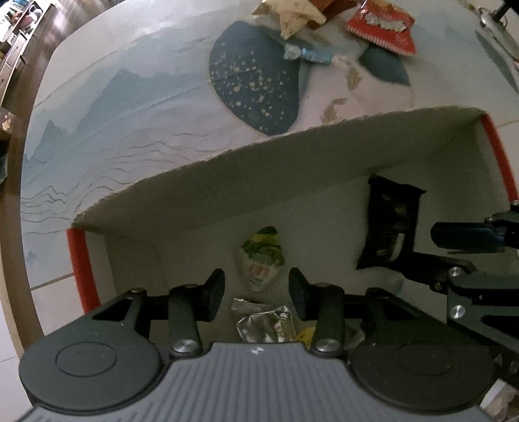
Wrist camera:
Distance of the green-topped wrapped snack from the lens? Measure in mm. Just the number. -> 180
To pick up the green-topped wrapped snack, how wide is it across? Measure in mm. Just the number. -> 37
